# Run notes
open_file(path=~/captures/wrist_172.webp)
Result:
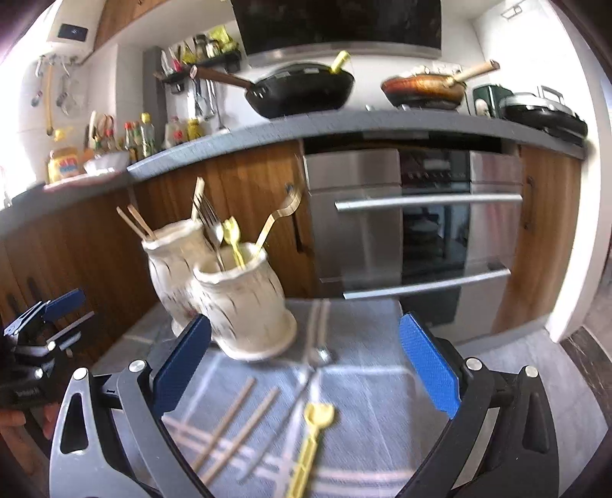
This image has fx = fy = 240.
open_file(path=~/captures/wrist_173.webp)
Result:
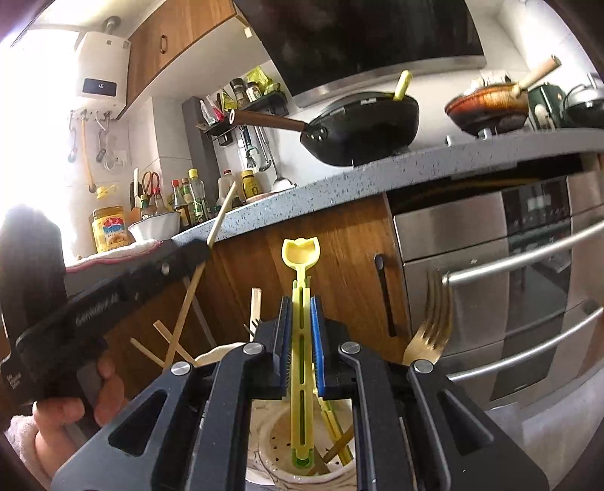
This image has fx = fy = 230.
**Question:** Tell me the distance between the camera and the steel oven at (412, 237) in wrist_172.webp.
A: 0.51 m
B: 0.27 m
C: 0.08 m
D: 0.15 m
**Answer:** A

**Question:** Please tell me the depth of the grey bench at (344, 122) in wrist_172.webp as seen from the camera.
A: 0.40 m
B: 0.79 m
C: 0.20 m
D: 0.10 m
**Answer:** A

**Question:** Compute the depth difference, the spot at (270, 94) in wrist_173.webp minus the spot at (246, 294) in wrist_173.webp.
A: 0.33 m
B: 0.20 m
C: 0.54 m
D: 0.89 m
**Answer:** A

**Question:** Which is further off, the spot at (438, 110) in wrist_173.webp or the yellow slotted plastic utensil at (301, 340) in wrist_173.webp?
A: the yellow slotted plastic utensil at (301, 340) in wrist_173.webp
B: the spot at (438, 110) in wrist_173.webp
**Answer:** B

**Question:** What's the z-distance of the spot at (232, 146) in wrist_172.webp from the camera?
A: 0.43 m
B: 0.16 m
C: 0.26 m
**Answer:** A

